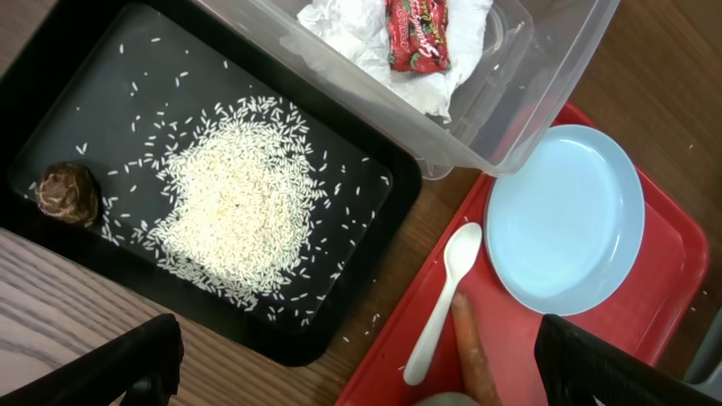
Between saying the carrot is on the photo's right and saying it is on the photo's left, which is accurate, the second or the first?
=> The first.
To put the black tray located at (65, 74) dead centre, is aiming the camera a bit more to the right the correct fix?
=> No.
If I tell the robot to shift its gripper rightward in the camera frame, will that help it reach the carrot?
=> Yes.
